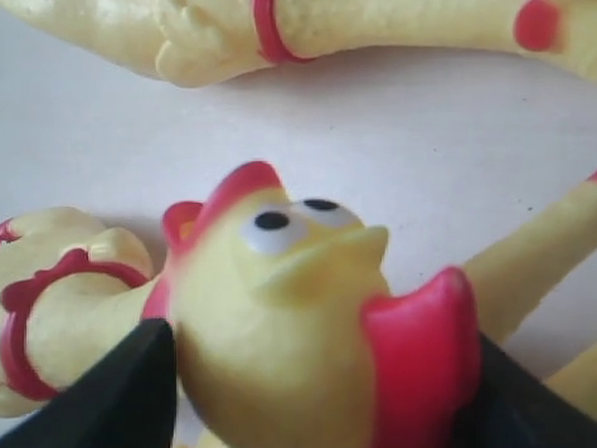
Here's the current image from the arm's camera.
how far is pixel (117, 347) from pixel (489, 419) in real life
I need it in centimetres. 5.8
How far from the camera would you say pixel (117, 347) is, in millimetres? 103
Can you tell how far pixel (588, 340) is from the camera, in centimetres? 18.4
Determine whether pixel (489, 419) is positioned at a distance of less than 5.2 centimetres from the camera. No.
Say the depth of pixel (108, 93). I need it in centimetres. 36.0
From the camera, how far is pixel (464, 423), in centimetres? 9.6
